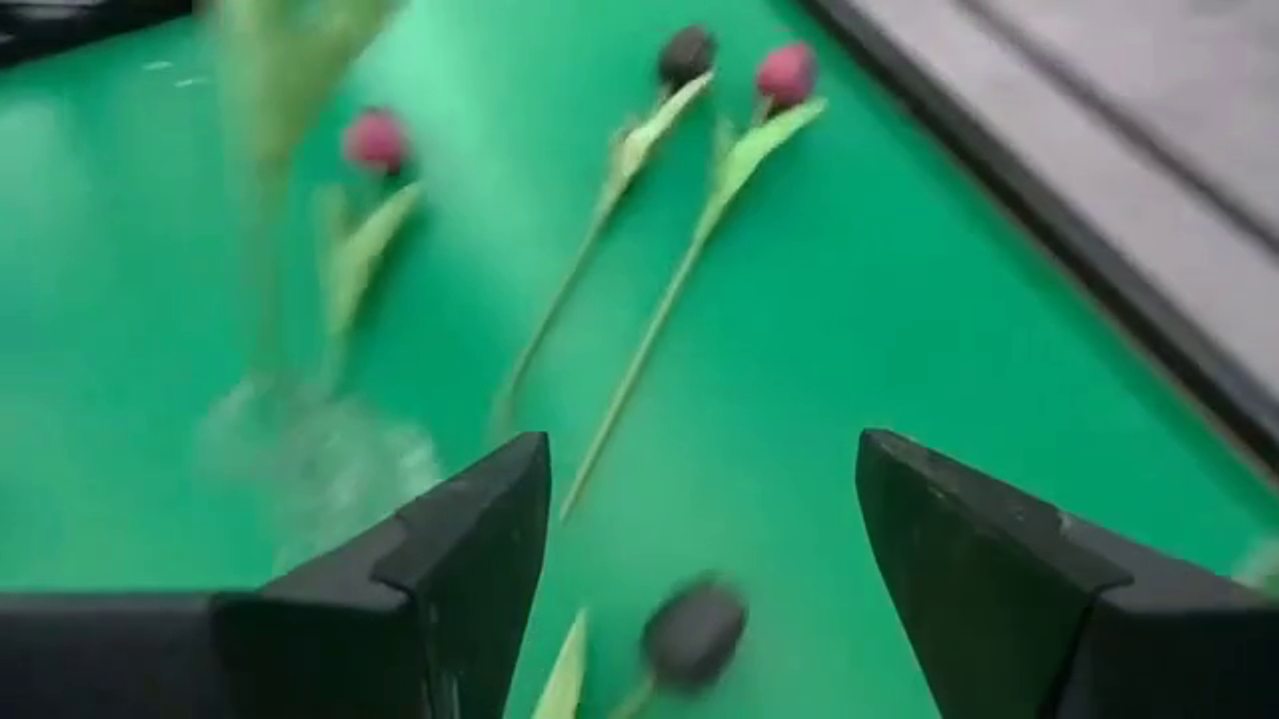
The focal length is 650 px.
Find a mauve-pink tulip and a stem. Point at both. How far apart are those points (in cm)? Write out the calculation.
Mauve-pink tulip: pixel (788, 68), depth ≈ 40.3 cm
Stem: pixel (642, 690), depth ≈ 27.2 cm
Difference across the image ≈ 33.2 cm
Depth difference = 40.3 − 27.2 = 13.1 cm
Distance = √(difference across the image² + depth difference²) = √(33.2² + 13.1²) = 35.7 cm
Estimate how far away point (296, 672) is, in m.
0.041
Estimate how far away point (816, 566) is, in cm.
29.5
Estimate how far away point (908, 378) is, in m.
0.337
